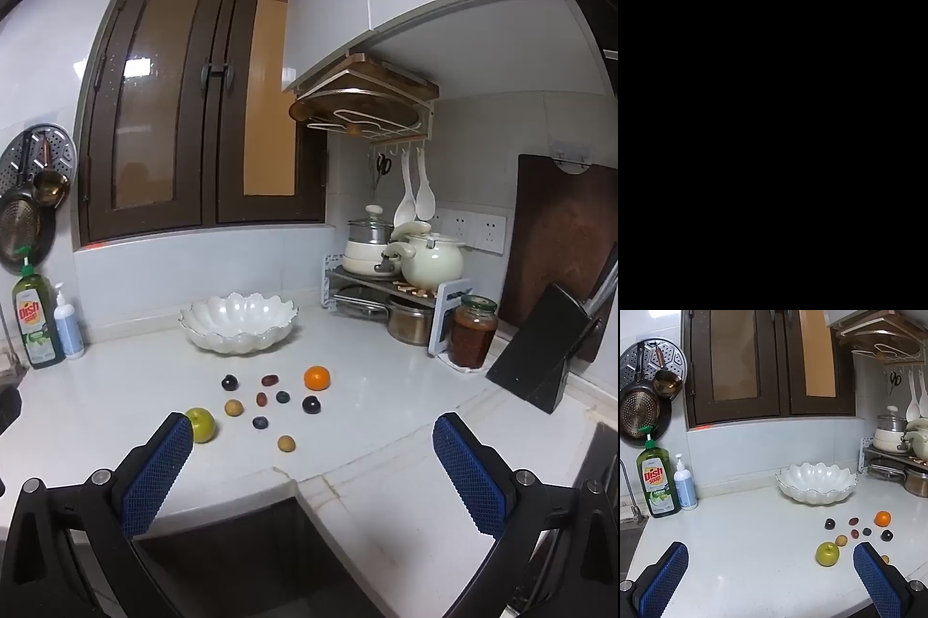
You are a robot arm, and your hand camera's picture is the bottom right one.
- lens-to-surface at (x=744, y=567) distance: 36.8 centimeters
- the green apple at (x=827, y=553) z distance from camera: 34.9 centimeters
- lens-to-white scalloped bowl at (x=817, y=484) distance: 76.0 centimeters
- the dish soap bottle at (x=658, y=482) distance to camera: 54.7 centimeters
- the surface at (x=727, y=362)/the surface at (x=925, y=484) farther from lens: the surface at (x=727, y=362)
